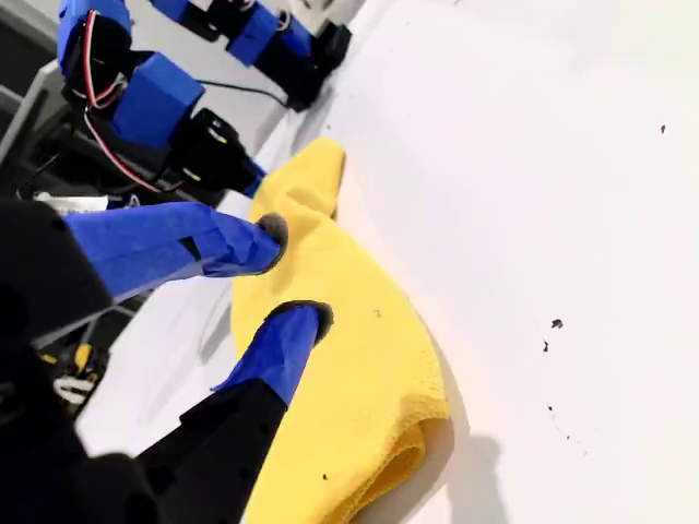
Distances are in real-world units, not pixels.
**Question:** Report the point-to-point distance between the spot at (622, 485) and the spot at (514, 84).
**Answer:** 7.4 inches

**Question:** Please estimate how far the spot at (666, 332) lies from the spot at (484, 173).
**Answer:** 4.5 inches

**Question:** Pick the nearer of the spot at (622, 485) and the spot at (514, 84).
**Answer:** the spot at (622, 485)

